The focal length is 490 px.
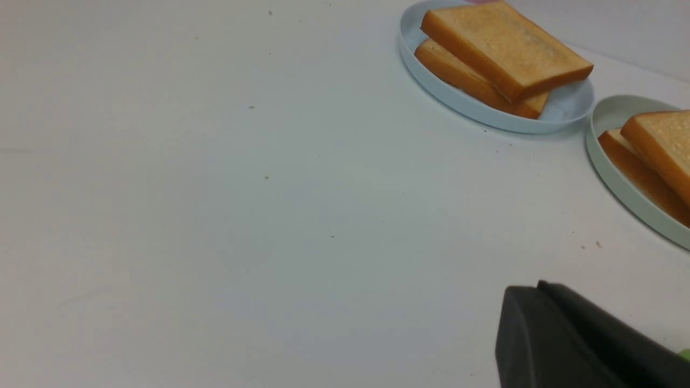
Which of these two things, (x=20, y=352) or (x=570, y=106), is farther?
(x=570, y=106)

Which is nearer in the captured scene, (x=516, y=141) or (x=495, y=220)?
(x=495, y=220)

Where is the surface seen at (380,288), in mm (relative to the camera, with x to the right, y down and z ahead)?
(17, 47, 261)

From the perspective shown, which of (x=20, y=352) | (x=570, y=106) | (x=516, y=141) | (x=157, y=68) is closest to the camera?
(x=20, y=352)

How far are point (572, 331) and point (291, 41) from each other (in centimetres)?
36.3

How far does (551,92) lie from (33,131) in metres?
0.402

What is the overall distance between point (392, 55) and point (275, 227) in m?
0.233

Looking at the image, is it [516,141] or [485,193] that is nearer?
[485,193]

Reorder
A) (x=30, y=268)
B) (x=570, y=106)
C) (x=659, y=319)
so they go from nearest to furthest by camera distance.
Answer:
(x=30, y=268) < (x=659, y=319) < (x=570, y=106)

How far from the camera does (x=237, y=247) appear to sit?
0.836 ft

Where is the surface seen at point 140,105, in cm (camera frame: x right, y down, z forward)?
(-13.0, -5.9, 30.8)

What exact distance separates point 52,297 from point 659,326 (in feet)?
1.077

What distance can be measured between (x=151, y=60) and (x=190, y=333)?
0.211m

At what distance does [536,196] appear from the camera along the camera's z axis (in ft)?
1.148

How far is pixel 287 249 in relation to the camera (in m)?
0.263

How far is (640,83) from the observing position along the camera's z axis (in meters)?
0.537

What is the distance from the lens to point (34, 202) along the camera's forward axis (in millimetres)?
242

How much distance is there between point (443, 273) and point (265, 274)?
102mm

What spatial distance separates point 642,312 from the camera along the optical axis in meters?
0.299

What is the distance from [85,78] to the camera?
31.1 cm

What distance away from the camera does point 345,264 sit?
26.5 centimetres

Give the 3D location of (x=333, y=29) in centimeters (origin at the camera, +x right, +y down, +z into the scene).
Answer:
(-1.3, -15.4, 43.9)

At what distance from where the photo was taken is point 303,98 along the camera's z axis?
358 mm
